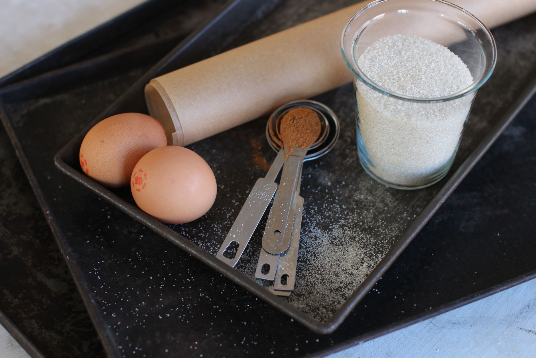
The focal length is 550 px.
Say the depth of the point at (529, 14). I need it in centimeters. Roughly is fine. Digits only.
45
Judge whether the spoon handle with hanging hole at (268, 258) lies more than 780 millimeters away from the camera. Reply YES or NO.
NO.
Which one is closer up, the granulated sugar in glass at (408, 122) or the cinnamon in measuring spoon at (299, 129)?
granulated sugar in glass
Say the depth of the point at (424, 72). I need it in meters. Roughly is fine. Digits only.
0.31
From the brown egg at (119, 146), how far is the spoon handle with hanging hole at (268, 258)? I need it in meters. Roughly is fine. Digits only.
0.11
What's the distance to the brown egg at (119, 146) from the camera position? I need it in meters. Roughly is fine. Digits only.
0.33
